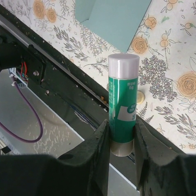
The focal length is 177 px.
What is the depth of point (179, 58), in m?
0.272
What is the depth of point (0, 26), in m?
0.470
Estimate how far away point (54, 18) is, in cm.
37.3
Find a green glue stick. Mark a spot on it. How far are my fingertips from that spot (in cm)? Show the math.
Where the fingertips would meet: at (122, 121), depth ≈ 14.9 cm
Green glue stick: at (123, 102), depth ≈ 11.3 cm
Forward = object depth − fingertip depth = 11.3 − 14.9 = -3.6 cm
Right of the fingertips ≈ 0.1 cm
Down from the fingertips ≈ -1.7 cm
Straight-line distance = √(forward² + right² + down²) = √((-3.6)² + 0.1² + (-1.7)²) = 4.0 cm
